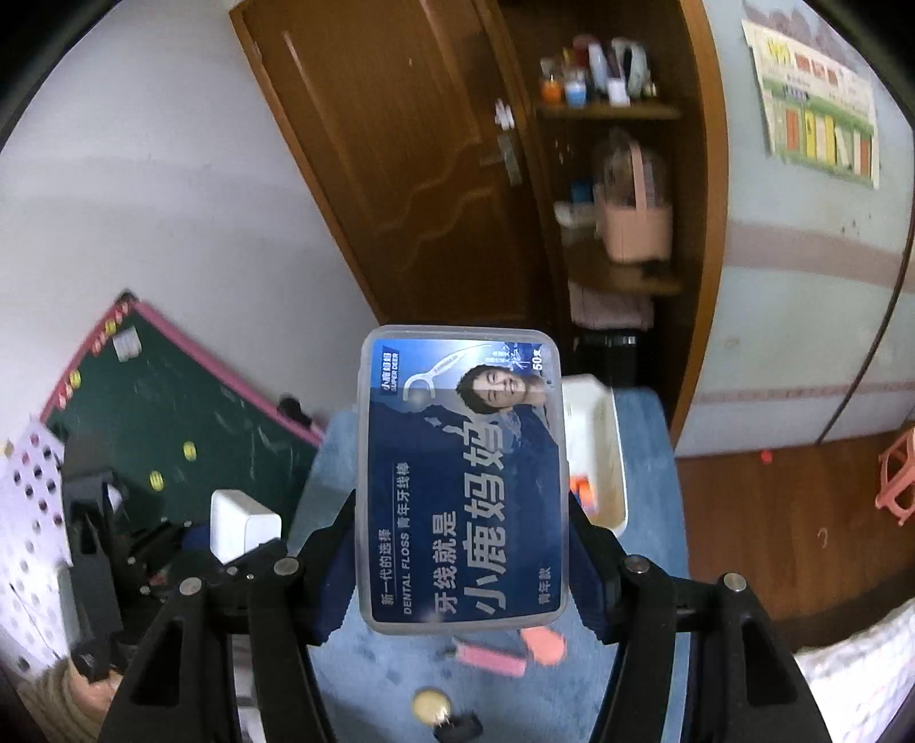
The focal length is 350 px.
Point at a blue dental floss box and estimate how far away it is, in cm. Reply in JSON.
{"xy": [461, 475], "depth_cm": 9.0}
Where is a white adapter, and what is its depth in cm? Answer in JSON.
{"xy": [241, 523], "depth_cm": 17.8}
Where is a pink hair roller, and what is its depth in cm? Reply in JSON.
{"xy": [492, 660], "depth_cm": 35.1}
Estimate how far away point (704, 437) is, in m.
0.981
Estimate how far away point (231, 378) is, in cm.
68.6
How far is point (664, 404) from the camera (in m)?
0.984
